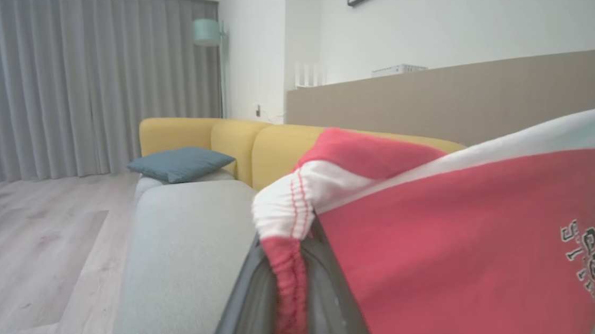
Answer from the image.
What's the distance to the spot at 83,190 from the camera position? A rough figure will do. The depth is 235 centimeters.
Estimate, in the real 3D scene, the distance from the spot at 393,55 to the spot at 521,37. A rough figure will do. Best guess: 55 centimeters.
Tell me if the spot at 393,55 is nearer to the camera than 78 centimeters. no
